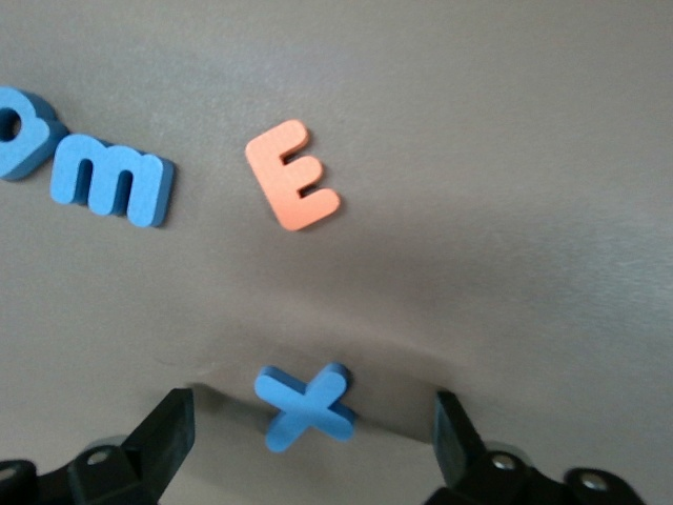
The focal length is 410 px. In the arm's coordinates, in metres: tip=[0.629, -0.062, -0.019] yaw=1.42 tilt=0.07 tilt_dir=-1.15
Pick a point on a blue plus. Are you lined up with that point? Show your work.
Blue plus: pixel (309, 405)
Going straight down, the gripper lands at: (314, 411)
Error right in the picture ≈ 0.003 m
Error up in the picture ≈ 0.015 m
Picture right, in the arm's axes = (cos(yaw), sin(yaw)) = (cos(1.42), sin(1.42)) = (0.150, 0.989)
Picture up, in the arm's axes = (-sin(yaw), cos(yaw)) = (-0.989, 0.150)
Move = error right * picture right + error up * picture up = 0.003 * (0.150, 0.989) + 0.015 * (-0.989, 0.150) = (-0.014, 0.005) m
Target = tip + move = (0.629, -0.062) + (-0.014, 0.005) = (0.615, -0.057) m
Length of the move = sqrt((-0.014)^2 + 0.005^2) = 0.015 m
Lined up (within 0.02 m)? 0.015 < 0.02, so yes
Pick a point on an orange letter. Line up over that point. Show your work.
Orange letter: pixel (281, 181)
Going straight down, the gripper lands at: (314, 411)
Error right in the picture ≈ -0.003 m
Error up in the picture ≈ 0.089 m
Picture right, in the arm's axes = (cos(yaw), sin(yaw)) = (cos(1.42), sin(1.42)) = (0.150, 0.989)
Picture up, in the arm's axes = (-sin(yaw), cos(yaw)) = (-0.989, 0.150)
Move = error right * picture right + error up * picture up = -0.003 * (0.150, 0.989) + 0.089 * (-0.989, 0.150) = (-0.088, 0.010) m
Target = tip + move = (0.629, -0.062) + (-0.088, 0.010) = (0.541, -0.052) m
Length of the move = sqrt((-0.088)^2 + 0.010^2) = 0.089 m
Lined up before the move (within 0.02 m)? 0.089 >= 0.02, so no
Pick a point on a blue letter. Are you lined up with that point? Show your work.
Blue letter: pixel (118, 179)
Going straight down, the gripper lands at: (314, 411)
Error right in the picture ≈ -0.058 m
Error up in the picture ≈ 0.092 m
Picture right, in the arm's axes = (cos(yaw), sin(yaw)) = (cos(1.42), sin(1.42)) = (0.150, 0.989)
Picture up, in the arm's axes = (-sin(yaw), cos(yaw)) = (-0.989, 0.150)
Move = error right * picture right + error up * picture up = -0.058 * (0.150, 0.989) + 0.092 * (-0.989, 0.150) = (-0.100, -0.044) m
Target = tip + move = (0.629, -0.062) + (-0.100, -0.044) = (0.529, -0.106) m
Length of the move = sqrt((-0.100)^2 + (-0.044)^2) = 0.109 m
Lined up (within 0.02 m)? 0.109 >= 0.02, so no
